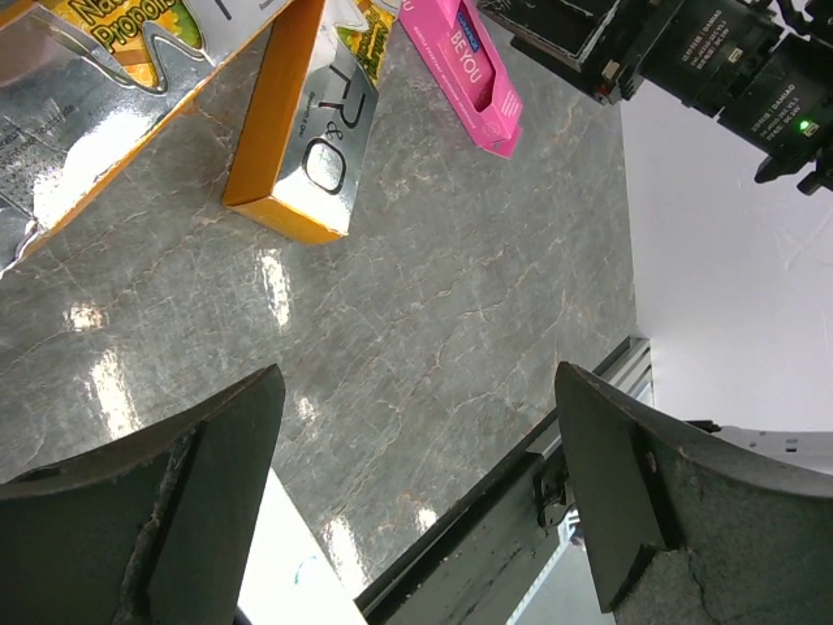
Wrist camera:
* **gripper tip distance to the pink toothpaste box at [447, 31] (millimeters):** 283
